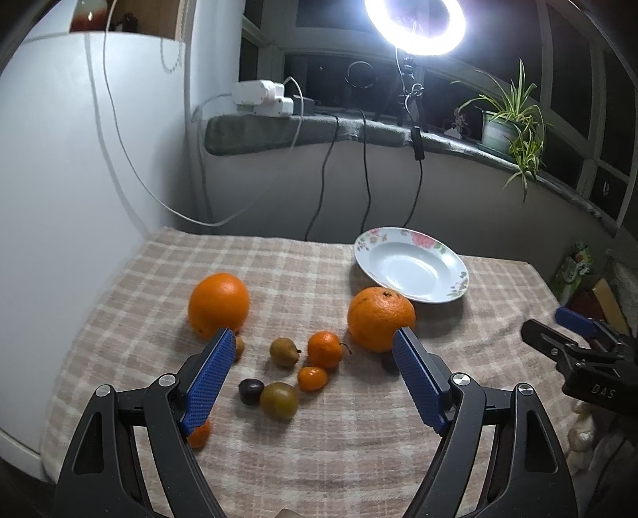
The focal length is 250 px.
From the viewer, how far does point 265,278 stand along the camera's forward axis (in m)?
0.327

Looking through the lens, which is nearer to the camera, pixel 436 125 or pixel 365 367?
pixel 365 367

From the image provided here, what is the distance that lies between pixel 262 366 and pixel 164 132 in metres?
0.443

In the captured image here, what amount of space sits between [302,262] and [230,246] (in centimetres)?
12.3

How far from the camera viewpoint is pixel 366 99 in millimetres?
989

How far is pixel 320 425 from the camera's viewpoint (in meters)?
0.177

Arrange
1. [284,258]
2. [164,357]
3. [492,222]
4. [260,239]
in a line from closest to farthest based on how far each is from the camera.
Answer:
[164,357], [284,258], [260,239], [492,222]

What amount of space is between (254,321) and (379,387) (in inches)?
6.01

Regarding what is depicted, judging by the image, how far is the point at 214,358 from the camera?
89 millimetres

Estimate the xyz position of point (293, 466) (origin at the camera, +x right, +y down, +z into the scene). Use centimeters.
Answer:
(-1.6, 15.9, 14.5)

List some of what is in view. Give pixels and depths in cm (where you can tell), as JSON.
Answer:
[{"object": "dark plum", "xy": [251, 391], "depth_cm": 18.3}, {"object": "potted plant", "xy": [507, 119]}, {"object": "grey windowsill", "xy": [278, 132], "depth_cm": 42.7}, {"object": "white cabinet", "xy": [60, 179]}, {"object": "ring light", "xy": [414, 24]}, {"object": "plate", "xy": [410, 267], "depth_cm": 35.7}]

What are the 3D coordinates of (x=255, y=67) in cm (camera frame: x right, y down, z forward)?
(-27.0, -89.6, 82.0)

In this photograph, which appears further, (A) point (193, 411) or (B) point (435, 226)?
(B) point (435, 226)

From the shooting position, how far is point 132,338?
0.721ft

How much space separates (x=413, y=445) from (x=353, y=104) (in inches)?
50.51

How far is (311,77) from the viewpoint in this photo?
37.07 inches

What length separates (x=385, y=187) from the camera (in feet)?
1.575

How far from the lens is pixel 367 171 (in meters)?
0.464
